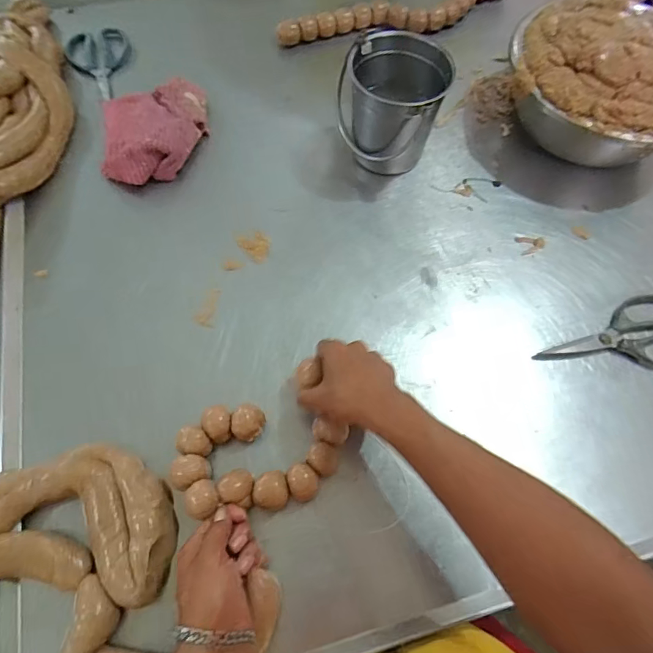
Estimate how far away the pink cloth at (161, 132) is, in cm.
65.9
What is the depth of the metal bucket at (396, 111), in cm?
62.9
